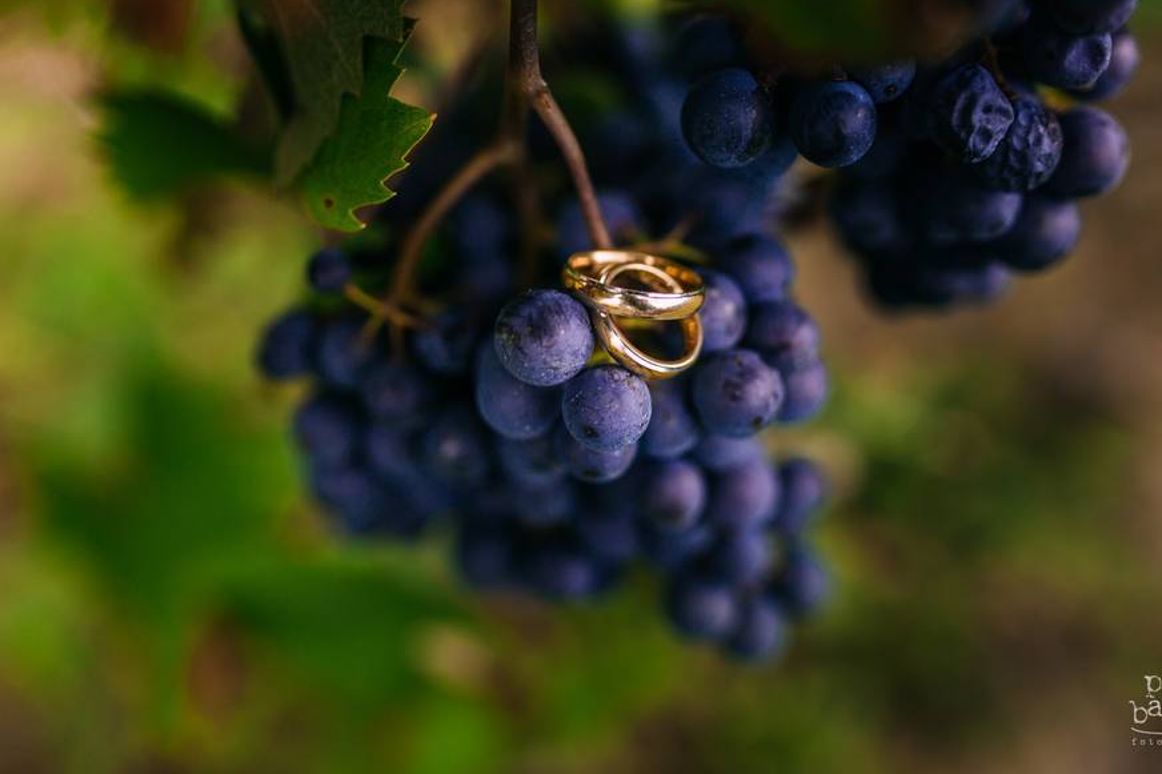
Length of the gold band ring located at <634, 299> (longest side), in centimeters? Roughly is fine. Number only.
2
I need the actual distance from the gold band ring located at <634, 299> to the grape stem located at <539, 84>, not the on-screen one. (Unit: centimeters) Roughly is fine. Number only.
3
